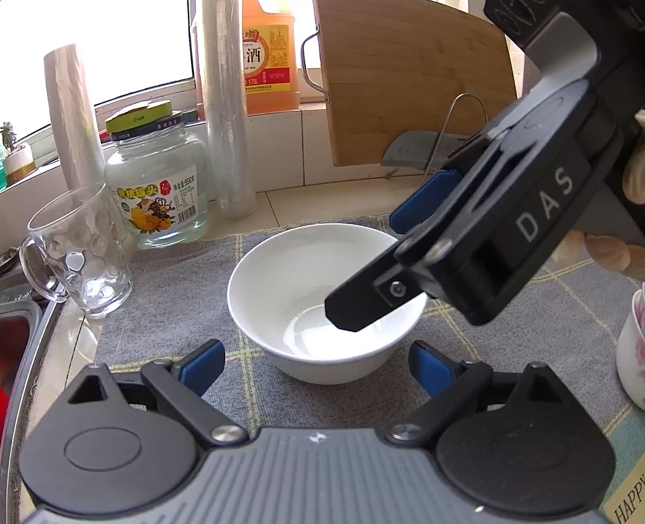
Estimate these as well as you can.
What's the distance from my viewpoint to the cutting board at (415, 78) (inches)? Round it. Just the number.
13
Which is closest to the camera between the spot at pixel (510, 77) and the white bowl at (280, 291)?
white bowl at (280, 291)
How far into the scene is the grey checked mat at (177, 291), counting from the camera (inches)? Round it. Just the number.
9
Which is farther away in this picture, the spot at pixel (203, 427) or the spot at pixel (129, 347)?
spot at pixel (129, 347)
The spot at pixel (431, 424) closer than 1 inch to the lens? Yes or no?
no
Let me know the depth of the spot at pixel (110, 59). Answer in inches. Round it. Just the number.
13
